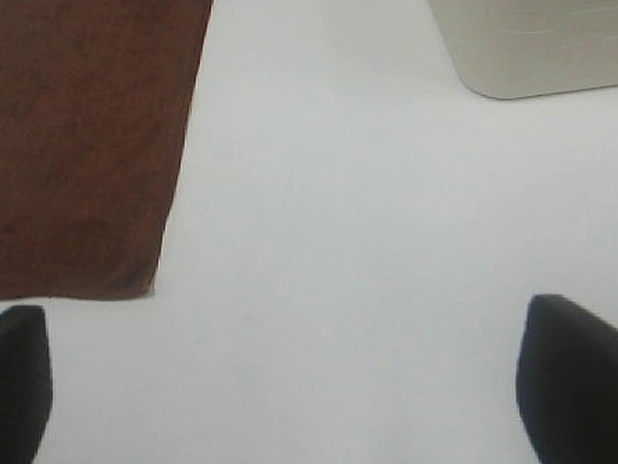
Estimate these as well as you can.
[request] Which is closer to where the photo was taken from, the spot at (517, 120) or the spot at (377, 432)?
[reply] The spot at (377, 432).
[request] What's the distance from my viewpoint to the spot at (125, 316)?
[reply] 15.7 in.
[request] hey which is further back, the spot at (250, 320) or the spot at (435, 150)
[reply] The spot at (435, 150).
